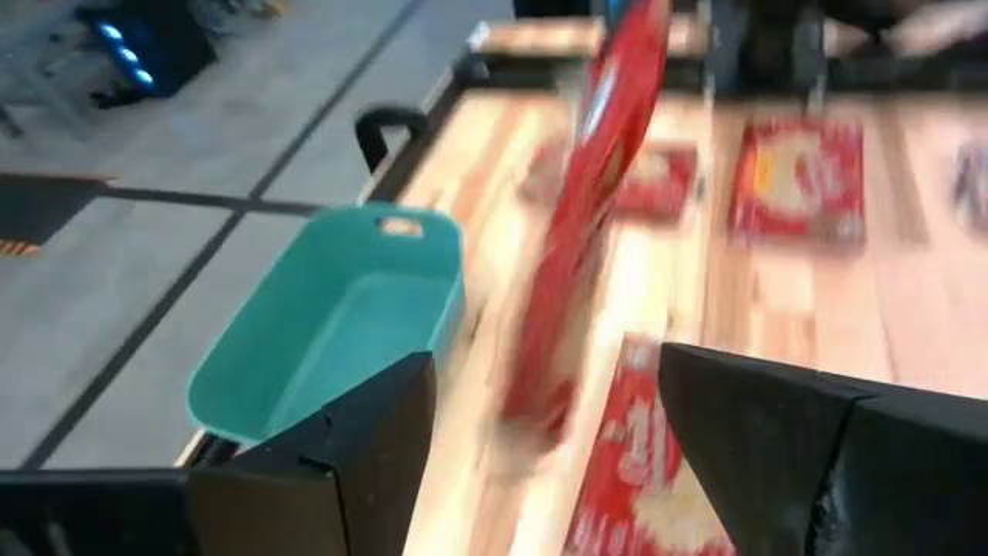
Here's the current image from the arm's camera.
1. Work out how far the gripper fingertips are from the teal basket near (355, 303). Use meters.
0.375 metres
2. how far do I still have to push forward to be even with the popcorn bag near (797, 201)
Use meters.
0.339 metres
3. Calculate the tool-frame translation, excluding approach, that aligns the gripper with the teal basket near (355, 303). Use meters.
left: 0.142 metres, down: 0.117 metres
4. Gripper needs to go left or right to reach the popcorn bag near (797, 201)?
right
